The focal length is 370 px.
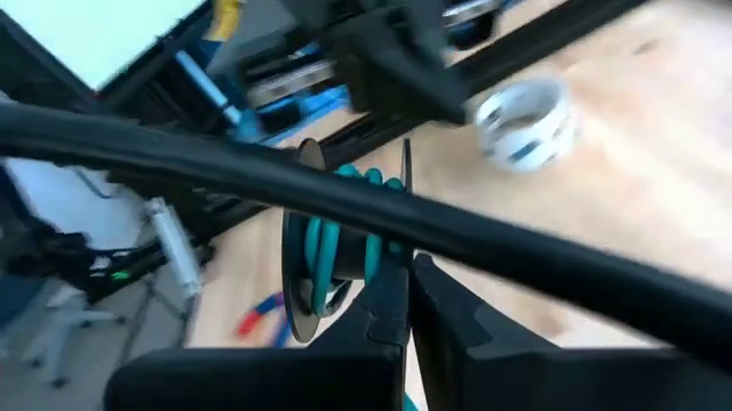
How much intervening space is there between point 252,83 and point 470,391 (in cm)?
19.9

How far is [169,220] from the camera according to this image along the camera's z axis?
54.5 cm

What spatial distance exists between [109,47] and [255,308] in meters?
2.61

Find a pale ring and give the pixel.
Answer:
(523, 120)

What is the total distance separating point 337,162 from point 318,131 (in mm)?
143

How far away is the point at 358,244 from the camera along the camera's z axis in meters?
0.12

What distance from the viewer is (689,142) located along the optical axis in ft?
1.02

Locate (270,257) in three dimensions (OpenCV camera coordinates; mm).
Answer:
(-138, 68, 497)

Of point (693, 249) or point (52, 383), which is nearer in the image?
point (693, 249)

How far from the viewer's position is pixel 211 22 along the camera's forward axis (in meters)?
2.72

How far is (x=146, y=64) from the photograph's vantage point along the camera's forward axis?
2411 millimetres

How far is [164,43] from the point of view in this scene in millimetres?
2507

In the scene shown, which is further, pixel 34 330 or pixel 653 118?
pixel 34 330

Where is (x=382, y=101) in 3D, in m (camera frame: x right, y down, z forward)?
(0.005, -0.061, 0.213)

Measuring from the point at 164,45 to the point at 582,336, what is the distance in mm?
3003

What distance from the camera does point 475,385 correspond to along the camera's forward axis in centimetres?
5.4

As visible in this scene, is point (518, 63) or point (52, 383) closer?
point (518, 63)

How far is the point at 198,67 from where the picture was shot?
110.13 inches
